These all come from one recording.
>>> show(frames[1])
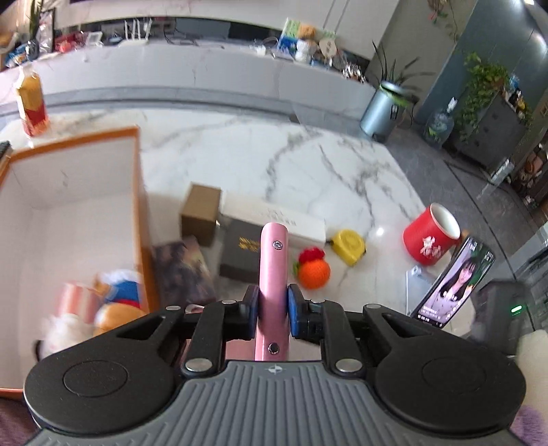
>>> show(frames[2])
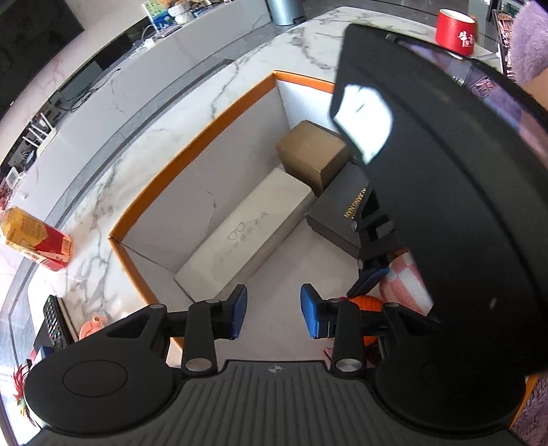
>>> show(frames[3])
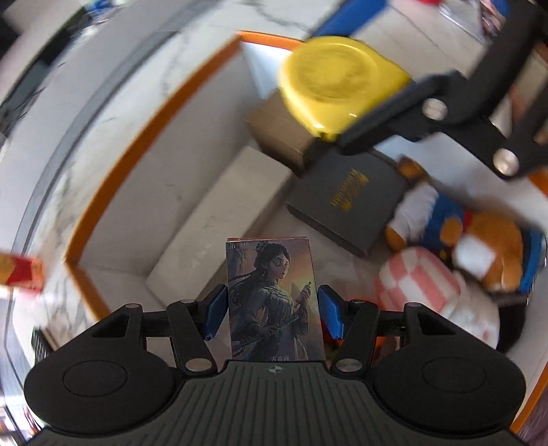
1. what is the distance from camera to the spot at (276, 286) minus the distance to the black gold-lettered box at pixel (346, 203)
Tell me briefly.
My estimate is -3.1 cm.
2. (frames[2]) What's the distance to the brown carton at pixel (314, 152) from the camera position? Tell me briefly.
Estimated at 21.9 cm.
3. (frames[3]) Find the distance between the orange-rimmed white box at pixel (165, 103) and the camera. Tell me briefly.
Roughly 15.1 cm.
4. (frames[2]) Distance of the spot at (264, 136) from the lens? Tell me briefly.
About 24.8 cm.
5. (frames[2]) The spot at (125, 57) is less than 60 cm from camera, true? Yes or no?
No.
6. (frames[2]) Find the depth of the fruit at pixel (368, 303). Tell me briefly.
Its depth is about 17.2 cm.
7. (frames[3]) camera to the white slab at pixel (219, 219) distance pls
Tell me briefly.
About 19.8 cm from the camera.
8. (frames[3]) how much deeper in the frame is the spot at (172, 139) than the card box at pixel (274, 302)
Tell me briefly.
3.7 cm.
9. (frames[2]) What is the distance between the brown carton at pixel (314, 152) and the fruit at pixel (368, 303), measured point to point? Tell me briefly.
Around 13.5 cm.
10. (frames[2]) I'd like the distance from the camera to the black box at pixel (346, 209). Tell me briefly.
Roughly 21.2 cm from the viewpoint.
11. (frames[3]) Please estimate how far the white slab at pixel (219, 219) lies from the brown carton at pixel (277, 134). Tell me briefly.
Close to 7.9 cm.
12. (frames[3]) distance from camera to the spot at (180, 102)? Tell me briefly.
16.1 cm.
